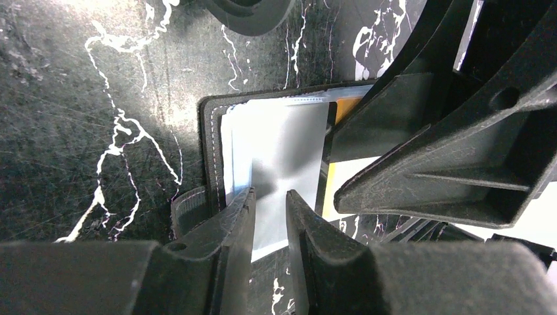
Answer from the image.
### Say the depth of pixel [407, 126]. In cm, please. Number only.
16.7

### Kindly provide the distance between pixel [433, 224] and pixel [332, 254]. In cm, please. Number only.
43.7

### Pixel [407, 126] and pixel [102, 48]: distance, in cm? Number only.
15.6

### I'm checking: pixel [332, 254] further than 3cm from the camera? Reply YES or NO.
YES

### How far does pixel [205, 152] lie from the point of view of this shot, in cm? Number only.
13.1

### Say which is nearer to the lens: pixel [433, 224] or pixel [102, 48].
pixel [102, 48]

